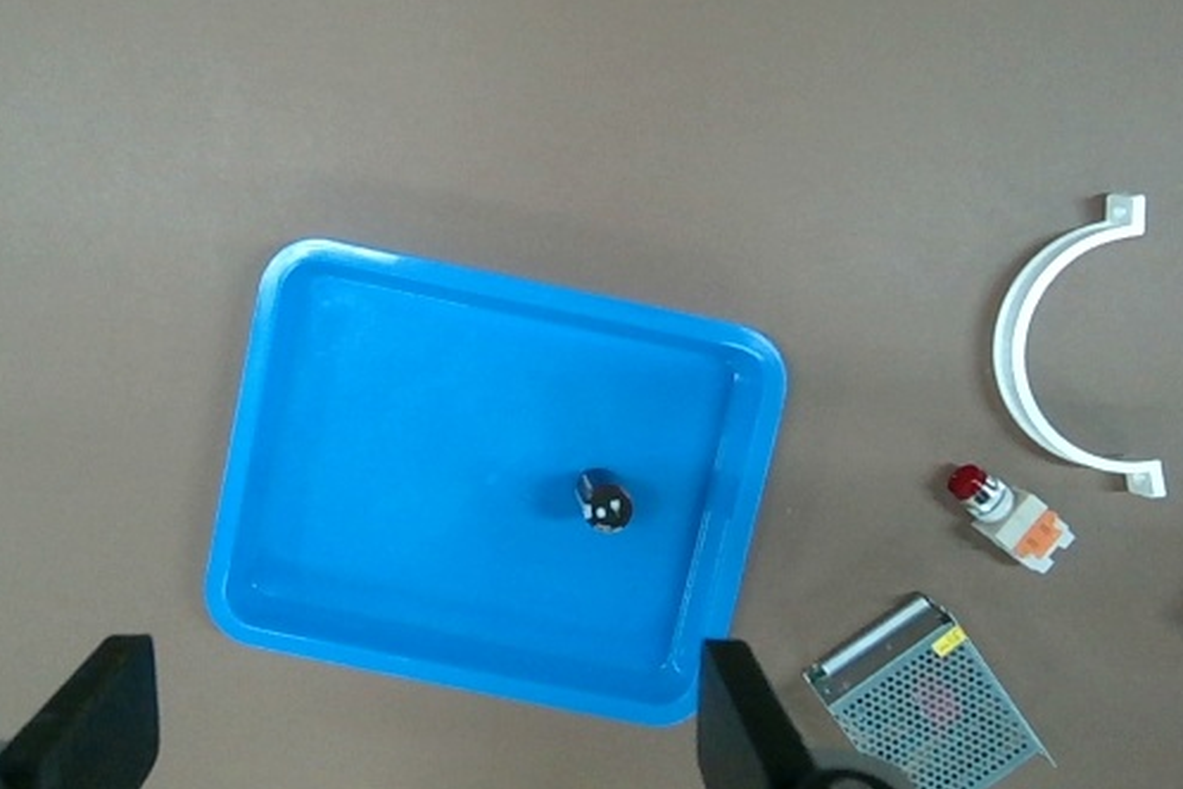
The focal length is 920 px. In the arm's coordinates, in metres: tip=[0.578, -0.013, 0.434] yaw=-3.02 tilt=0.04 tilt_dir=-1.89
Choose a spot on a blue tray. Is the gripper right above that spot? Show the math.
Blue tray: at (426, 405)
Spot straight below the gripper: (459, 404)
Offset right in the image ≈ -0.022 m
Offset up in the image ≈ 0.000 m
Image right, in the arm's axes = (cos(yaw), sin(yaw)) = (cos(-3.02), sin(-3.02)) = (-0.993, -0.121)
Image up, in the arm's axes = (-sin(yaw), cos(yaw)) = (0.121, -0.993)
Move = offset right × image right + offset up × image up = -0.022 × (-0.993, -0.121) + 0.000 × (0.121, -0.993) = (0.022, 0.003) m
New position = tip + move = (0.578, -0.013) + (0.022, 0.003) = (0.600, -0.010) m
Distance to move = √(0.022² + 0.003²) = 0.022 m
Lined up (within 0.02 m)? 0.022 ≥ 0.02, so no
